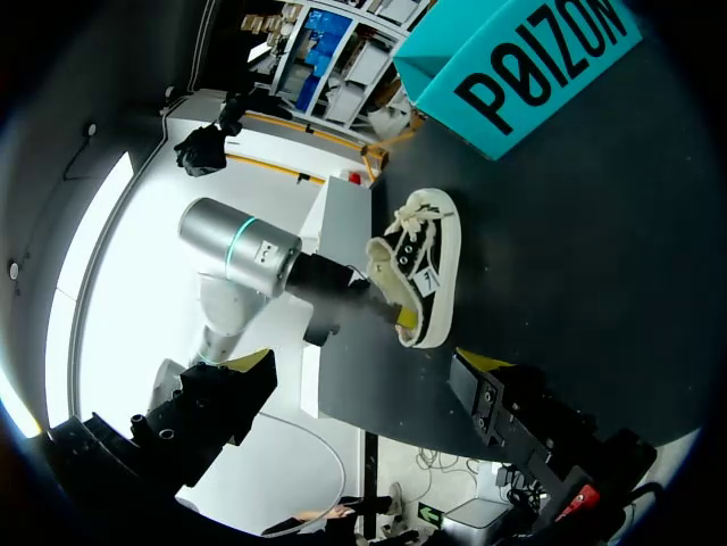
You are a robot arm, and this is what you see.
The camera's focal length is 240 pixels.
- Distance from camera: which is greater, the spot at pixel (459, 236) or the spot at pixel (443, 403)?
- the spot at pixel (459, 236)
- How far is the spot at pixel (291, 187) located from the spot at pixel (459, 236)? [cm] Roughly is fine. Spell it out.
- two hundred five centimetres
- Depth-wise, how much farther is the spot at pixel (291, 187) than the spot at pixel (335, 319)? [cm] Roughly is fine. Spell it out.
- one hundred seventy-six centimetres
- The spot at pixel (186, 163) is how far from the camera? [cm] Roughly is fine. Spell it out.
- one hundred nineteen centimetres
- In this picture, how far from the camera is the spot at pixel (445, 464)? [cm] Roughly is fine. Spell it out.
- ninety-three centimetres
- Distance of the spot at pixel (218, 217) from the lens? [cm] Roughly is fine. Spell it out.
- twenty-eight centimetres
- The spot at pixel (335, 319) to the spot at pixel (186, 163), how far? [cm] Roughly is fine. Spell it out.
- one hundred sixty-eight centimetres
